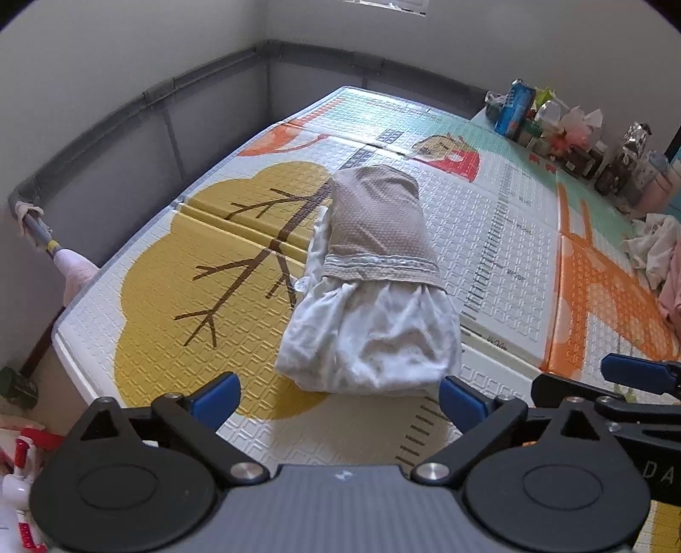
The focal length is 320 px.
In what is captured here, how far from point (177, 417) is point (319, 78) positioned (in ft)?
5.90

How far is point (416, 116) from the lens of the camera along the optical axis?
64.0cm

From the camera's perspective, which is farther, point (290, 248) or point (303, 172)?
point (303, 172)

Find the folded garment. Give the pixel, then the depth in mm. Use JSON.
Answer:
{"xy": [375, 289], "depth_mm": 278}

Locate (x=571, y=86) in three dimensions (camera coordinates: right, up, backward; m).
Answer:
(0.967, 0.899, -0.848)

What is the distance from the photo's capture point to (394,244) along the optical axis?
294mm

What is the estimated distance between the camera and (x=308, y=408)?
0.28 metres

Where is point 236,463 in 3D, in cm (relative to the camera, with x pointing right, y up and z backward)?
(-2.3, -3.6, -6.1)

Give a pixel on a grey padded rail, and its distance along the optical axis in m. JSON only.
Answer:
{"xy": [141, 111], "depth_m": 0.931}

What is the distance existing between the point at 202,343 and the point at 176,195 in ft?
4.64

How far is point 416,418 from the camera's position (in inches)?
10.88

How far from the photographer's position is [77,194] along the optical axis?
0.84 meters

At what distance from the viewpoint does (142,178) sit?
113.9 cm

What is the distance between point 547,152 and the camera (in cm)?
62.8

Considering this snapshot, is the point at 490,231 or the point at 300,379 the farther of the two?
the point at 490,231

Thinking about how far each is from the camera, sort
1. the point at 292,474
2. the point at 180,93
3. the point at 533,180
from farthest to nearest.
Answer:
the point at 180,93
the point at 533,180
the point at 292,474

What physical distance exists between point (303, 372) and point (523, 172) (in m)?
0.61

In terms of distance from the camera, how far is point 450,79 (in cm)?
112.7

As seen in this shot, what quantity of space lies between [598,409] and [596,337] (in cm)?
38.9
